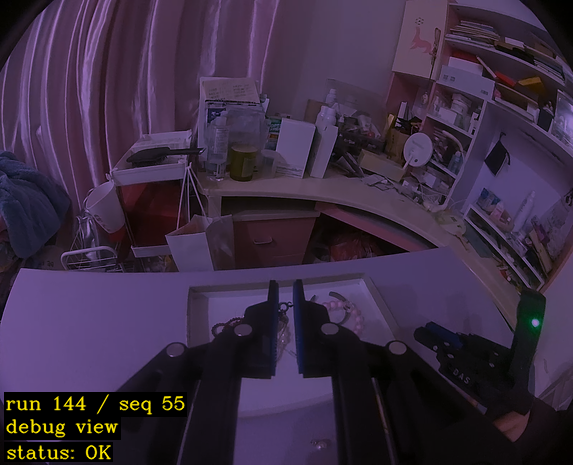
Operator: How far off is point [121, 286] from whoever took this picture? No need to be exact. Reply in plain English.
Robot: Somewhere near 28 centimeters.
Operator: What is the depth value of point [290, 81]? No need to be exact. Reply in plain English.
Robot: Estimated at 79 centimeters.
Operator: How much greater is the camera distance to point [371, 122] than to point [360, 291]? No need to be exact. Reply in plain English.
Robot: Close to 57 centimeters.
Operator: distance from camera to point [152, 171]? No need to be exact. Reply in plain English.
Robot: I'd estimate 44 centimeters.
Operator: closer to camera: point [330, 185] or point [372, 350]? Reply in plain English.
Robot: It looks like point [372, 350] is nearer.
